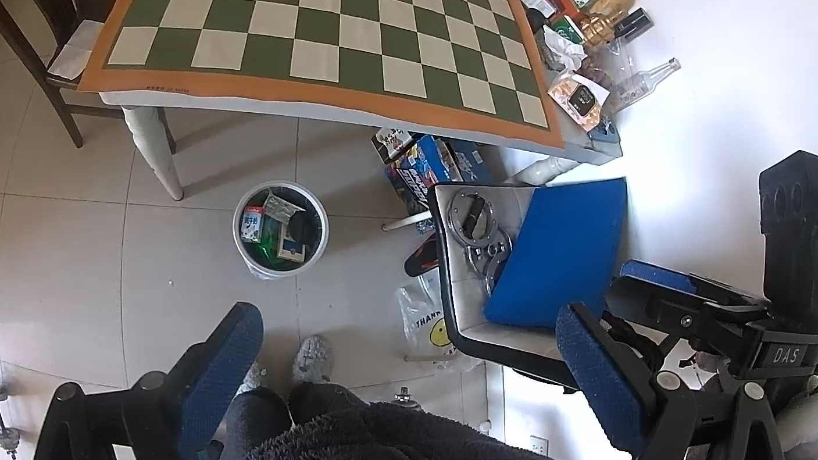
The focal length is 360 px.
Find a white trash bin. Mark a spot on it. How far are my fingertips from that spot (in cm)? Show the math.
Where the fingertips would meet: at (405, 293), depth ~ 13.1 cm
White trash bin: at (293, 192), depth ~ 94.5 cm
Ahead = object depth - fingertip depth = 94.5 - 13.1 = 81.4 cm
Right of the fingertips ~ -31.2 cm
Down from the fingertips ~ -5.8 cm
Distance = sqrt(ahead**2 + right**2 + down**2) = sqrt(81.4**2 + (-31.2)**2 + (-5.8)**2) = 87.4 cm
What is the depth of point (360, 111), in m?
0.524
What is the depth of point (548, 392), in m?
1.059
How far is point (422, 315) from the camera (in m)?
1.175
